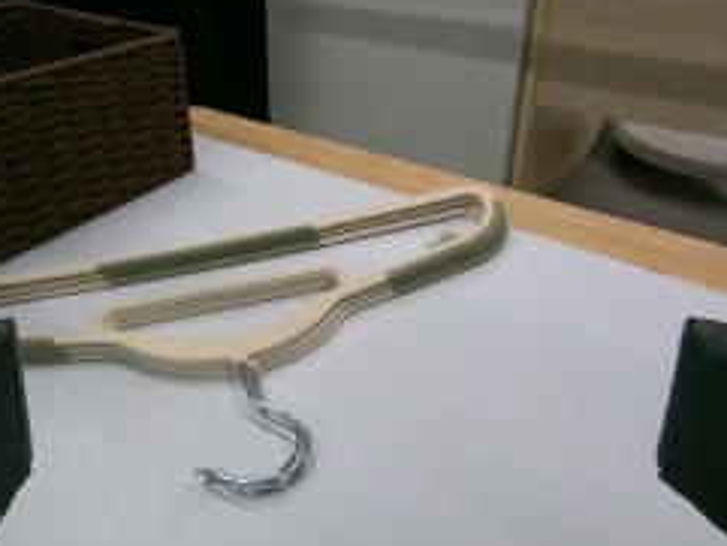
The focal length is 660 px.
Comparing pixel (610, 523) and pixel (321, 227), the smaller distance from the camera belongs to pixel (610, 523).
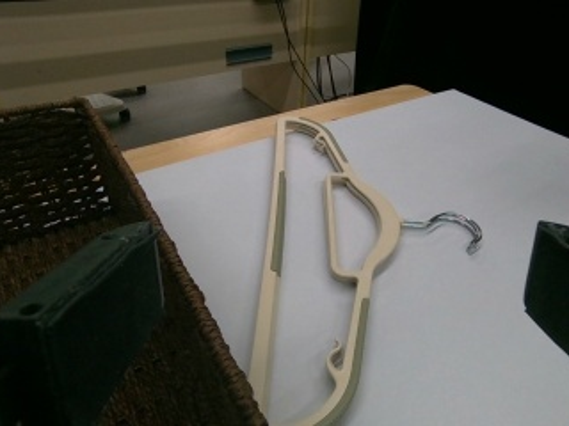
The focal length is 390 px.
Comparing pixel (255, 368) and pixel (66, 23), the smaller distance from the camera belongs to pixel (255, 368).
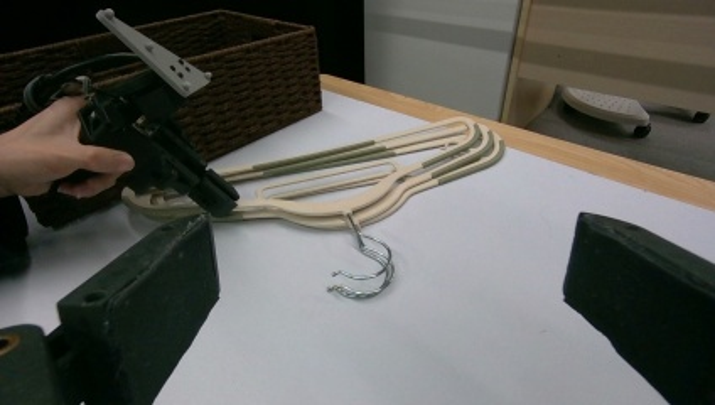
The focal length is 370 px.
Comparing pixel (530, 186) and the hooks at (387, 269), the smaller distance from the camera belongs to the hooks at (387, 269).
